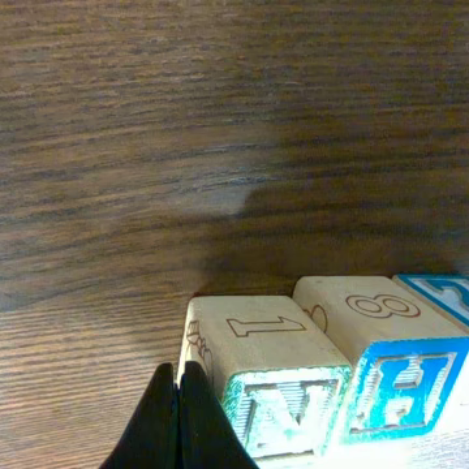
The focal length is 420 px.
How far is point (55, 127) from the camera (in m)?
0.089
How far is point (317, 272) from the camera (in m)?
0.118
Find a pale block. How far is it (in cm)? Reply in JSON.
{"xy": [276, 366], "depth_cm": 8.8}
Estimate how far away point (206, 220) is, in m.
0.105
